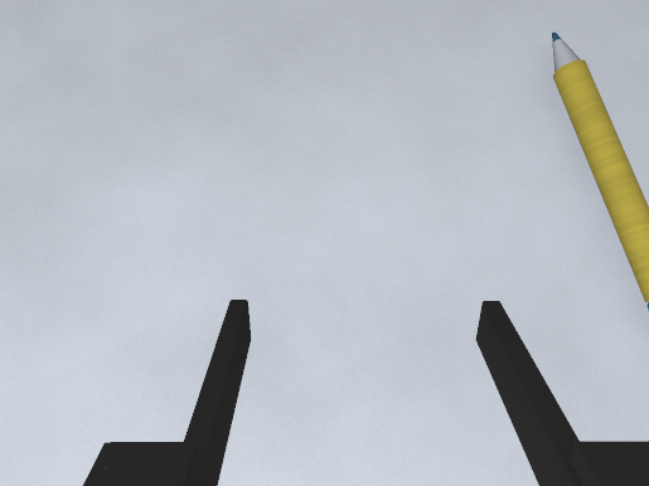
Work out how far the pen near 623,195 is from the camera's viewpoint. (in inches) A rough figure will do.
6 inches
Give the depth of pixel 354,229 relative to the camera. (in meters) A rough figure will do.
0.14 meters
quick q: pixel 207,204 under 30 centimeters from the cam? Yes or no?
yes
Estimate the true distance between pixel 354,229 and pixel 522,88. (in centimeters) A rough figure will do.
8 centimeters
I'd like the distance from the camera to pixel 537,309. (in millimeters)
140 millimeters
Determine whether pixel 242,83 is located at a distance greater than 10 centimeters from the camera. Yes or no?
yes
